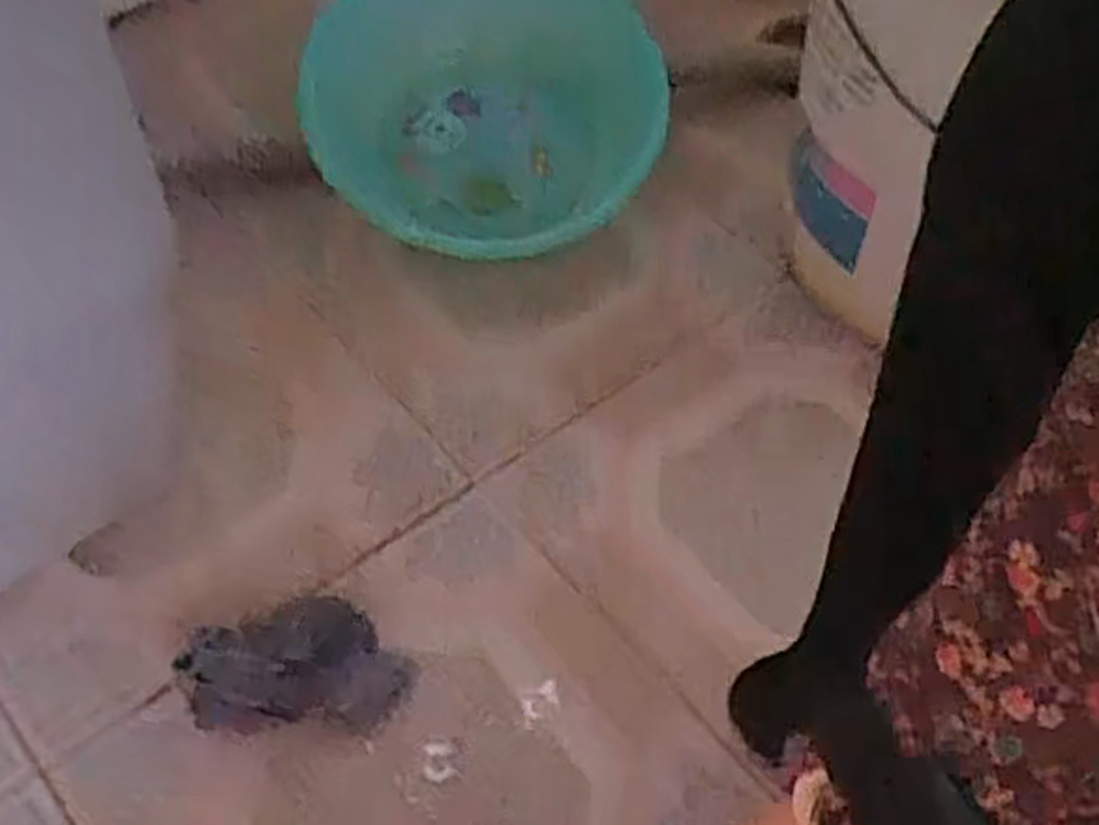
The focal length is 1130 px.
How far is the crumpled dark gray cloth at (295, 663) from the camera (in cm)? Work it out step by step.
Opposite edges: (172, 665), (416, 665)
Actual size ~ 14.2 cm
Apparent size = 416 - 172 = 244 px
Distance = focal length * actual size / apparent size = 1130 * 14.2 / 244 = 65.8 cm
